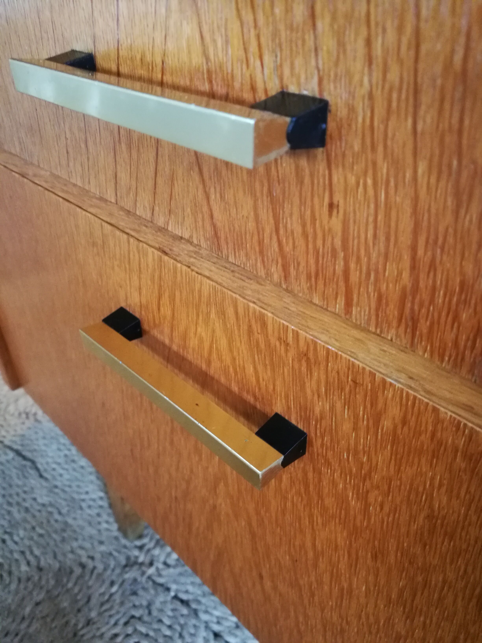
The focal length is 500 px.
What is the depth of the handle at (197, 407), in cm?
20.5
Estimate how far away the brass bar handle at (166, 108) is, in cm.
14.4
